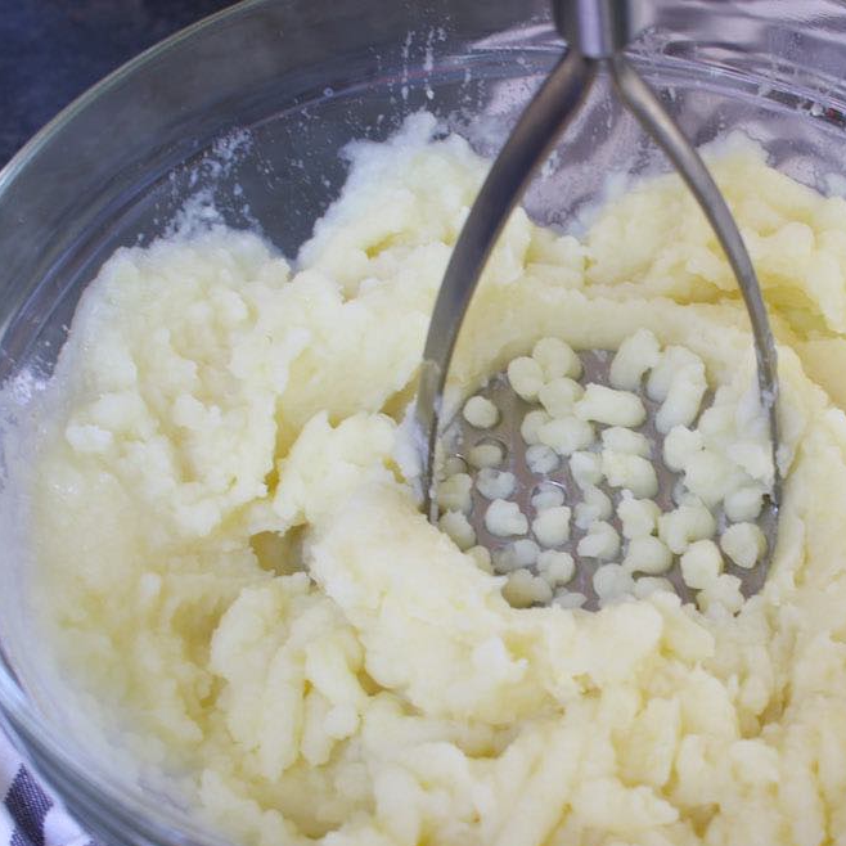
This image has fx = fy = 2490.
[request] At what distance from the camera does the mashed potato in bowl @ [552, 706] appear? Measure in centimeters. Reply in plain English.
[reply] The depth of the mashed potato in bowl @ [552, 706] is 50.7 cm.
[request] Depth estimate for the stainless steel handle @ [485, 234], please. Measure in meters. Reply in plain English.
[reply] The estimated depth of the stainless steel handle @ [485, 234] from the camera is 0.492 m.
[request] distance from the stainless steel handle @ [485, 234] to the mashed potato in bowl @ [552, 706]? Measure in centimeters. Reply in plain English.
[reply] The estimated distance from the mashed potato in bowl @ [552, 706] to the stainless steel handle @ [485, 234] is 9.6 cm.
